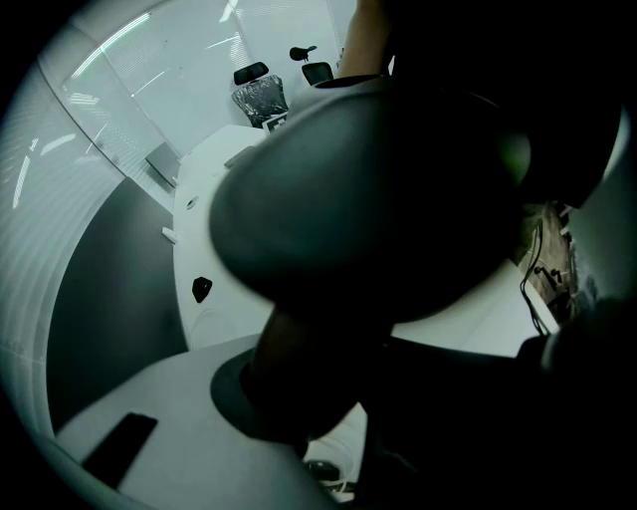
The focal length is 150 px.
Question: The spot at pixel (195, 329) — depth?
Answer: It's about 23.6 cm away.

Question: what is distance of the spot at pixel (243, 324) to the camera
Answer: Roughly 22.5 cm.

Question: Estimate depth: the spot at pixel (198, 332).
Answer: Close to 23.3 cm.

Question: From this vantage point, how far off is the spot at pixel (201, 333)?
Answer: Close to 23.1 cm.

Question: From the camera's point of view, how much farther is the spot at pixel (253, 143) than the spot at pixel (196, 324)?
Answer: 32.7 cm.

